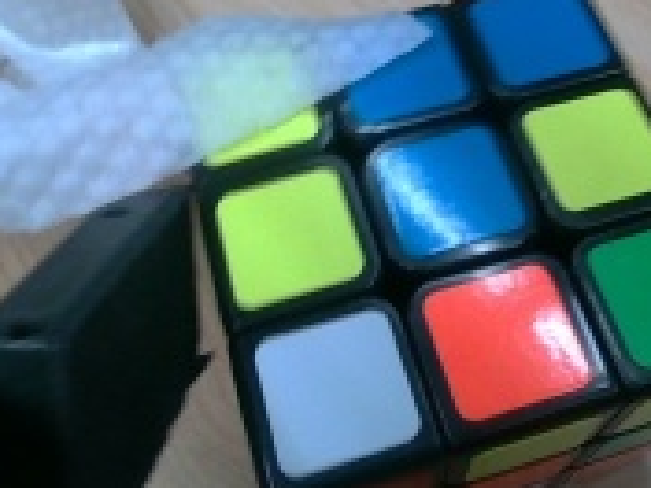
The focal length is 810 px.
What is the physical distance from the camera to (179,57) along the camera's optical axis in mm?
97

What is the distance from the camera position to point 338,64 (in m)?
0.09

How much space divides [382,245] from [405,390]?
14 millimetres

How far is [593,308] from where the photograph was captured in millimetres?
75

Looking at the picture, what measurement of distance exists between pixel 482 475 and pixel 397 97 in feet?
0.15

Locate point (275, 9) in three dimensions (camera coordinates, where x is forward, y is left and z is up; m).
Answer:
(0.178, 0.011, 0.053)

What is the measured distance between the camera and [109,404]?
73 millimetres

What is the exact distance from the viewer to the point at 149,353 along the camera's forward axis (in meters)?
0.08

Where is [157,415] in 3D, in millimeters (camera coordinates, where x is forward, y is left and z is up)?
(83, 17, -17)

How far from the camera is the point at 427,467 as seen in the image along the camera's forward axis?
0.07 meters

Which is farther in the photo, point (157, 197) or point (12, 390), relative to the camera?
point (157, 197)

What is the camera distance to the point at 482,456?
2.93 inches

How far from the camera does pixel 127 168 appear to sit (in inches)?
3.42

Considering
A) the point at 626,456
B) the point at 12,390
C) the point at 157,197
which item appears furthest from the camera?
the point at 626,456

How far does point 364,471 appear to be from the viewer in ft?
0.23

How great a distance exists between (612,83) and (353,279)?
36 millimetres

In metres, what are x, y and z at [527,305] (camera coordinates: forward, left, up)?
(0.075, -0.019, -0.006)

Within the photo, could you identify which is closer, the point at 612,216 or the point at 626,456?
the point at 612,216

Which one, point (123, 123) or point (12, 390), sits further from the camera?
point (123, 123)

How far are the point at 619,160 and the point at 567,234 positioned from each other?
10 mm

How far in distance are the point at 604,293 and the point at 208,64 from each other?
49 mm

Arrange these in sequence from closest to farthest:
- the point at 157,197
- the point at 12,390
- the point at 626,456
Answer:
the point at 12,390, the point at 157,197, the point at 626,456
